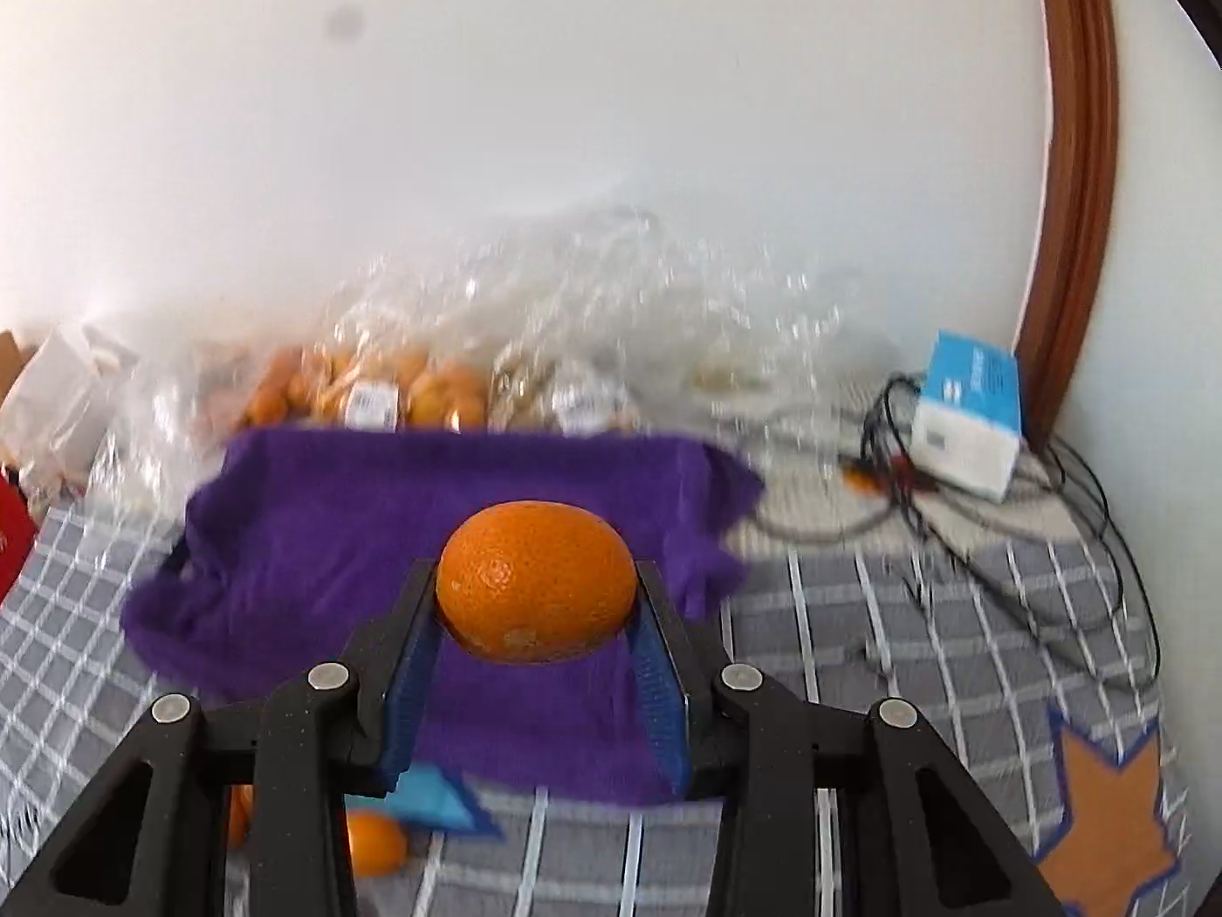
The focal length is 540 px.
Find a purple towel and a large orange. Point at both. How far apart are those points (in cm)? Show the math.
Purple towel: pixel (307, 535), depth ≈ 34.2 cm
Large orange: pixel (535, 582), depth ≈ 9.6 cm
Gap across the image ≈ 16.0 cm
Depth gap = 34.2 − 9.6 = 24.6 cm
Total distance = √(gap across the image² + depth gap²) = √(16.0² + 24.6²) = 29.3 cm
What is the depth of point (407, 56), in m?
0.354
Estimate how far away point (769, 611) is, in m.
0.260
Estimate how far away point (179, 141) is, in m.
0.413
